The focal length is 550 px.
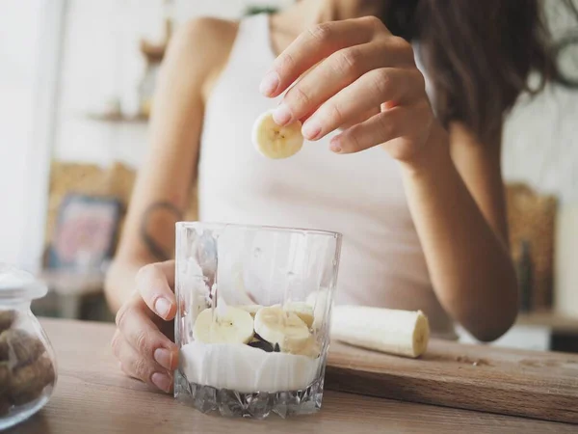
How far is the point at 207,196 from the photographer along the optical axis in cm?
100

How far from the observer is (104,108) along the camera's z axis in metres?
2.50

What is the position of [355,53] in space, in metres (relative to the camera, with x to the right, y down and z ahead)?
(0.05, -0.13, 0.43)

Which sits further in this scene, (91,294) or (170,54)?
(91,294)

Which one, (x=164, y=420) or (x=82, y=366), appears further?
(x=82, y=366)

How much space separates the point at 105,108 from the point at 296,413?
7.79 feet

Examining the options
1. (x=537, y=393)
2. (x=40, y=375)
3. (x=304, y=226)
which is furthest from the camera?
(x=304, y=226)

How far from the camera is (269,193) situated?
918mm

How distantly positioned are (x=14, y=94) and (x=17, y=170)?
346 mm

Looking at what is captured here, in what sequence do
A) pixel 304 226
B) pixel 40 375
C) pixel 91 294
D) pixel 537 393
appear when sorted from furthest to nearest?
pixel 91 294, pixel 304 226, pixel 537 393, pixel 40 375

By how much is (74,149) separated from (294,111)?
2.32 m

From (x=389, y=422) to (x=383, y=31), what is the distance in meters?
0.32

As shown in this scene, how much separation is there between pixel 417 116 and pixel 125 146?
2182 millimetres

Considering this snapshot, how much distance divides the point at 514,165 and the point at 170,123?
1602mm

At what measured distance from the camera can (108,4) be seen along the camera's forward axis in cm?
252

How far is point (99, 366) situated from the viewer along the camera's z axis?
464 millimetres

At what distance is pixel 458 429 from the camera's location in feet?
1.19

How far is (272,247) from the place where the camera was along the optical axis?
1.16 feet

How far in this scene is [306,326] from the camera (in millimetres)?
364

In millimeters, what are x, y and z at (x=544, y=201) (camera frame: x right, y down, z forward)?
(960, -60, 2068)

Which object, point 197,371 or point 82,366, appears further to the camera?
point 82,366

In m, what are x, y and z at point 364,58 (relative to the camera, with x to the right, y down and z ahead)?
(0.06, -0.12, 0.43)

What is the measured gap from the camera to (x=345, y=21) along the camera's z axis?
449mm
